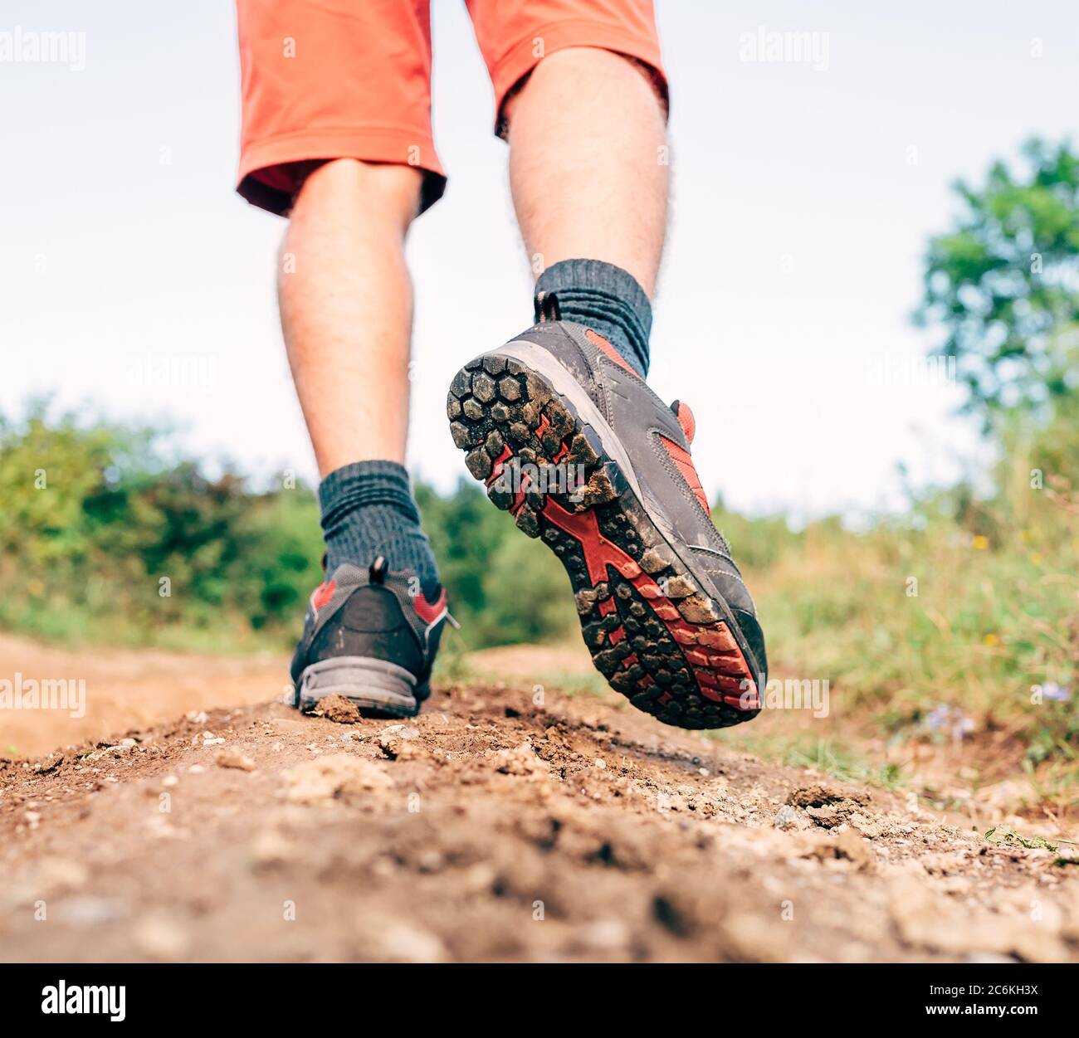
Side to side, the width of the gray wool sock at <373, 519> is about 0.078 metres.
Edge to edge, the raised hiking shoe at <615, 519> spans 0.123 metres.
Looking through the camera, the raised hiking shoe at <615, 519> is about 0.877 metres away.
